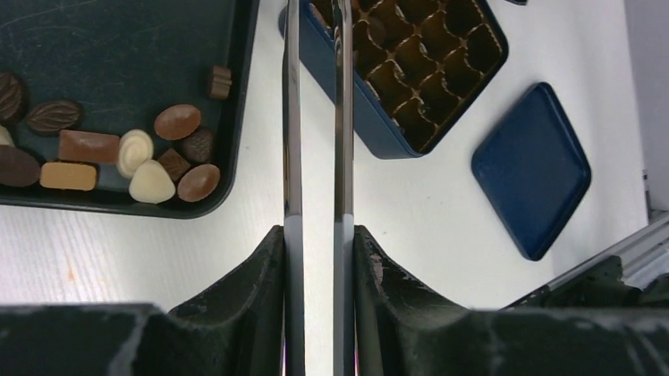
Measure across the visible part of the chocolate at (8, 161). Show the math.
Actual size: about 2.5 cm
Endpoints: (1, 183), (13, 147)
Apparent size = sqrt((13 - 1)^2 + (183 - 147)^2) = 38 px
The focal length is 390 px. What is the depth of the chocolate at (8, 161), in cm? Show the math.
Depth = focal length * actual size / apparent size = 390 * 2.5 / 38 = 25.7 cm
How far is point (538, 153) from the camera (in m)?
0.525
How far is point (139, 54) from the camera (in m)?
0.300
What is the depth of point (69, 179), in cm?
26.6
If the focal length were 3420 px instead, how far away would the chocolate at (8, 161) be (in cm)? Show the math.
Depth = focal length * actual size / apparent size = 3420 * 2.5 / 38 = 225.0 cm
